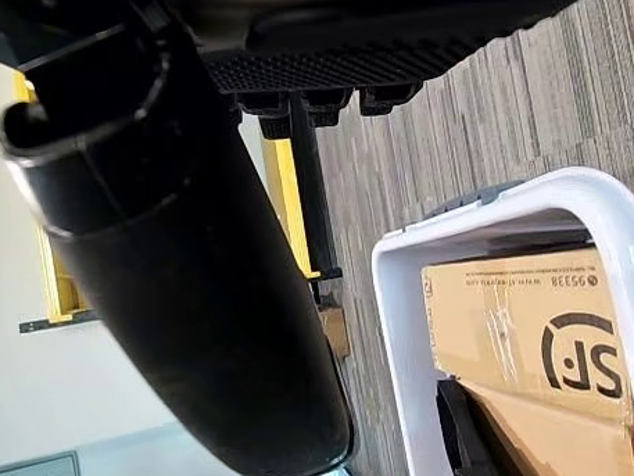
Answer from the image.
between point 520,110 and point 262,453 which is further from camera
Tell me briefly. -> Between point 520,110 and point 262,453, the one lying at greater depth is point 520,110.
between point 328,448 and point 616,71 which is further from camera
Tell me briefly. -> Between point 328,448 and point 616,71, the one lying at greater depth is point 616,71.
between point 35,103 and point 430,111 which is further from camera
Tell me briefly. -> Between point 35,103 and point 430,111, the one lying at greater depth is point 430,111.
